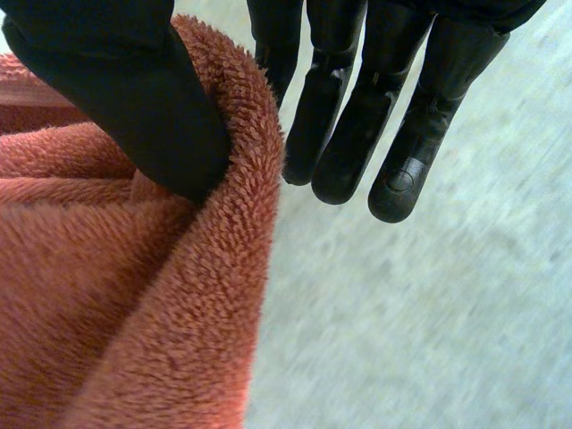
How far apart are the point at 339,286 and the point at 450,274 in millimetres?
177

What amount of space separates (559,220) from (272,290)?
471 millimetres

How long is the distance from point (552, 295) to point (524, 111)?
30.4 centimetres

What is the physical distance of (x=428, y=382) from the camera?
0.530 m

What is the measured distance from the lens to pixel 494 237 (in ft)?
1.834

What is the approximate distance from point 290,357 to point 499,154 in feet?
1.590

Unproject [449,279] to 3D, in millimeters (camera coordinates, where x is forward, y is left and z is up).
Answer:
(557, -264, -108)

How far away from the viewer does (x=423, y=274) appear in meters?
0.566

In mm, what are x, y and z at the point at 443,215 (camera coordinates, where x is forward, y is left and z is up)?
(580, -266, -7)

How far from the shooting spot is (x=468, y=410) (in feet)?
1.682

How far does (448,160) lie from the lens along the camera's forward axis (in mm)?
599

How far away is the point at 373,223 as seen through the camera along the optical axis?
59.9cm

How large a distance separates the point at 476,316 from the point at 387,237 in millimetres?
179

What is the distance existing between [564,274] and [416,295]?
22.0 cm

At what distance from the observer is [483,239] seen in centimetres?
56.1

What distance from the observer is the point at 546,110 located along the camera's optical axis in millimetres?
585

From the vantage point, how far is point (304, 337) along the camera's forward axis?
0.578m

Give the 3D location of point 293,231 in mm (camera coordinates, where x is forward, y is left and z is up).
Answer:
(621, -19, -34)
